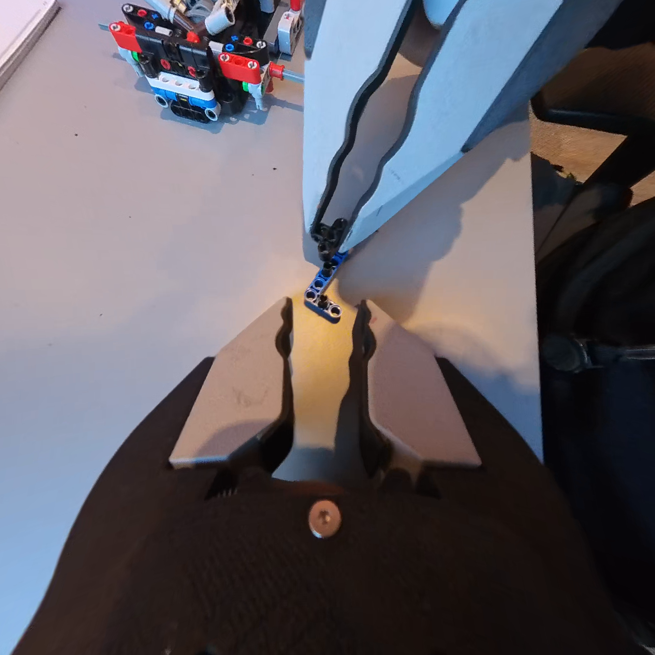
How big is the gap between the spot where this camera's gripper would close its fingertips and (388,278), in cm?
4.0

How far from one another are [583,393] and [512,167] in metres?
0.16

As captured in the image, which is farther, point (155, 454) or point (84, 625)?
point (155, 454)

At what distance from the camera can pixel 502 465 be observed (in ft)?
0.20

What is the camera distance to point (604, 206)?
0.28 metres

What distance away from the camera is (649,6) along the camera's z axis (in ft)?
0.56

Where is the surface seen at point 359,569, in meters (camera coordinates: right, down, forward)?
(0.005, 0.039, 0.044)

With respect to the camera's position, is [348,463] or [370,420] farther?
[348,463]

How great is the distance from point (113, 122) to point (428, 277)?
8.64 inches

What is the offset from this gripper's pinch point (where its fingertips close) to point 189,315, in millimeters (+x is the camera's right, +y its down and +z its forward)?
(-75, 8, -2)

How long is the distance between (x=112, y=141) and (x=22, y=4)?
0.409 feet

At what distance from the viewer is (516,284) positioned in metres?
0.17

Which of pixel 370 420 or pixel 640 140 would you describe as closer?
pixel 370 420

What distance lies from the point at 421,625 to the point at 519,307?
0.557 feet

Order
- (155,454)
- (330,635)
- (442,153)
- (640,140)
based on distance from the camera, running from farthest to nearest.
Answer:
(640,140)
(442,153)
(155,454)
(330,635)

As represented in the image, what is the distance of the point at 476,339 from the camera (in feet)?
0.52

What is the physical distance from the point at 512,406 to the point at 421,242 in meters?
0.11

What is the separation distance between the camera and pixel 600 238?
0.21 m

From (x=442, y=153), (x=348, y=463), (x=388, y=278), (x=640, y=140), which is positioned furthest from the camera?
(x=640, y=140)

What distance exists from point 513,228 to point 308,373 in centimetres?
15.9

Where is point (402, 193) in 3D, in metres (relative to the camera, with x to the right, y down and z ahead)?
(0.031, -0.056, 0.115)

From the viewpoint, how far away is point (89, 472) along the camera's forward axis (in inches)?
5.11

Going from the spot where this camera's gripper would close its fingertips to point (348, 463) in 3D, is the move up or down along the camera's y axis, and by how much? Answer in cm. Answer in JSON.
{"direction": "down", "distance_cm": 8.4}

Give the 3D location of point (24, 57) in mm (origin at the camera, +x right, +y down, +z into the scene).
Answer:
(-198, -176, 179)

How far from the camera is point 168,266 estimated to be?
6.11 inches

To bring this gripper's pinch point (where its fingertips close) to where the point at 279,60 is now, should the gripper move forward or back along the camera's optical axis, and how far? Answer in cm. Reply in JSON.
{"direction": "forward", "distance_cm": 4.1}

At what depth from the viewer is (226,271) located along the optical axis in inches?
6.18
